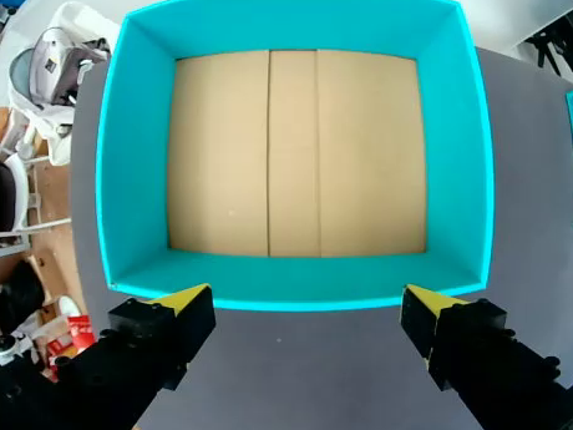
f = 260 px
> How far does the camera sit from the spot at (317, 195)?
Roughly 328 millimetres from the viewpoint.
> At what distance from the camera does the spot at (371, 46) appear?
It's 286 millimetres away.
> How much larger is the depth of the spot at (513, 304) than that of the spot at (482, 263)?
The spot at (513, 304) is 136 millimetres farther back.
> what depth is the spot at (196, 163) at
Roughly 336 millimetres.
> Could you tell me how far apart the spot at (275, 266) and the spot at (397, 153) really are?
Somewhere around 210 millimetres.
